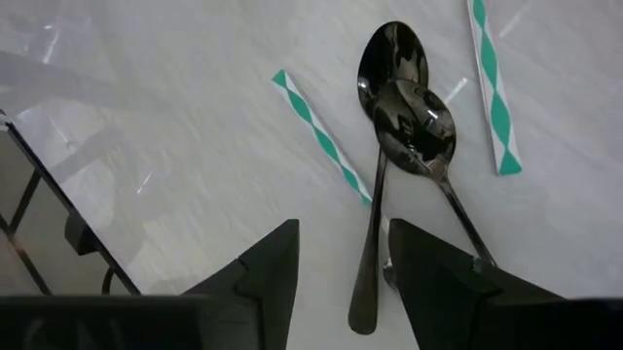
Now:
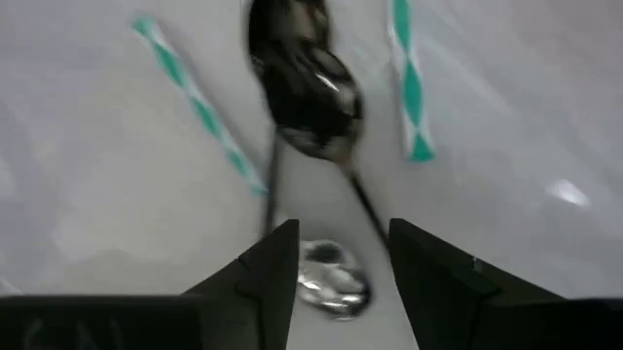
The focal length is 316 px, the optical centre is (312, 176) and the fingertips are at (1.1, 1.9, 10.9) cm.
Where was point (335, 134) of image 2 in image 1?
[431, 154]
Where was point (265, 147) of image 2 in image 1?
[373, 166]
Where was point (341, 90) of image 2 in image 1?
[438, 118]
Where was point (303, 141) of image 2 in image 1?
[403, 160]
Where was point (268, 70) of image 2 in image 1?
[376, 105]
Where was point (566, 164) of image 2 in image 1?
out of view
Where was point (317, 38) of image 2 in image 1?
[420, 80]
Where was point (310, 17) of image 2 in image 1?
[415, 65]
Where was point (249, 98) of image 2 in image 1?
[361, 131]
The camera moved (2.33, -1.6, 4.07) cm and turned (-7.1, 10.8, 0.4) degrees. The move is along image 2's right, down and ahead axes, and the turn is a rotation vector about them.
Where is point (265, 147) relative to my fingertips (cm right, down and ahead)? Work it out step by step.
Same point in image 1: (373, 166)
Lens distortion: small
Corrected for the turn = (373, 166) rotated by (7.1, -10.8, -0.4) degrees = (313, 127)
Parallax in x = 313 - 265 = 48 px
Pixels from centre = 313 - 312 = 1 px
Depth = (focal length * move right - pixels from centre * move ahead) / parallax = (316 * 2.33 - 1 * 4.07) / 48 = (736.28 - 4.07) / 48 = 732.21 / 48 = 15.3 cm
Right of the camera = (x - centre x) * depth / focal length = (265 - 312) * 15.3 / 316 = -2.3 cm
Down from the camera = (y - centre y) * depth / focal length = (147 - 176) * 15.3 / 316 = -1.4 cm
From the fingertips = (right, down, depth) - fingertips = (-2.3, -1.4, 15.3) - (1.1, 1.9, 10.9) = (-3.4, -3.3, 4.4) cm
Between the fingers? no
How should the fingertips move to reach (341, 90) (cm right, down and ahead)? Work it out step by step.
Same point in image 1: (438, 118)
Lens distortion: small
Corrected for the turn = (438, 118) rotated by (7.1, -10.8, -0.4) degrees = (375, 80)
Parallax in x = 375 - 341 = 34 px
Pixels from centre = 375 - 312 = 63 px
Depth = (focal length * move right - pixels from centre * move ahead) / parallax = (316 * 2.33 - 63 * 4.07) / 34 = (736.28 - 256.41) / 34 = 479.87 / 34 = 14.1 cm
Right of the camera = (x - centre x) * depth / focal length = (341 - 312) * 14.1 / 316 = 1.3 cm
Down from the camera = (y - centre y) * depth / focal length = (90 - 176) * 14.1 / 316 = -3.8 cm
From the fingertips = (right, down, depth) - fingertips = (1.3, -3.8, 14.1) - (1.1, 1.9, 10.9) = (0.2, -5.7, 3.2) cm
Between the fingers? no
